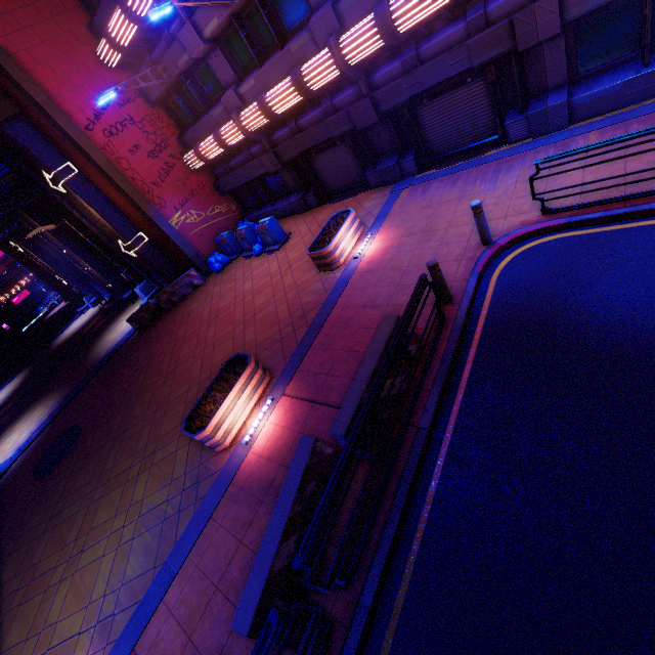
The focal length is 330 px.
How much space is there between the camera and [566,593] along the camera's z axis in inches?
138

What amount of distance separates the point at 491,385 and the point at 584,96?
27.5 ft

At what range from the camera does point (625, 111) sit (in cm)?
805

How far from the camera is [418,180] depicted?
456 inches

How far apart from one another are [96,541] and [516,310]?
10.6 meters

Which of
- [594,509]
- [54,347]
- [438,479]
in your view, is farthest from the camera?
[54,347]

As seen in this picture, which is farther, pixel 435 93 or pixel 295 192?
pixel 295 192

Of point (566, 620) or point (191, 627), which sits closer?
point (566, 620)

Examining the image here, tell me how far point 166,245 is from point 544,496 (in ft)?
59.1

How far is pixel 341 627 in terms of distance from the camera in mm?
4168

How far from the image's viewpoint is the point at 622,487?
12.5 ft

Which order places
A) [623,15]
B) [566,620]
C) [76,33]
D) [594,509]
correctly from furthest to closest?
1. [76,33]
2. [623,15]
3. [594,509]
4. [566,620]

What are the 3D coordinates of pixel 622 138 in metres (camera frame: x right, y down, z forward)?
(5.05, -3.23, 5.60)

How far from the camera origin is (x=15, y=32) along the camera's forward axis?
1171 cm

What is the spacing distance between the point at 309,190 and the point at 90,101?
9467 mm

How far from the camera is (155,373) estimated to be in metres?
12.5

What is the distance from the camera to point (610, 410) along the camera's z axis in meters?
4.36

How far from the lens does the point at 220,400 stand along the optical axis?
24.7 feet

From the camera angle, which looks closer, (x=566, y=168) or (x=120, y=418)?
(x=566, y=168)

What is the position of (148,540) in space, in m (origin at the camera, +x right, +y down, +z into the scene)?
(-3.76, 4.49, 6.89)

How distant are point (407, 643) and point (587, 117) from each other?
12.0 metres

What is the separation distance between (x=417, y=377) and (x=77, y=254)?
24890 millimetres

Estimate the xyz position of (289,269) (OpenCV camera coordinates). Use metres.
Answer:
(-1.45, -2.18, 12.34)
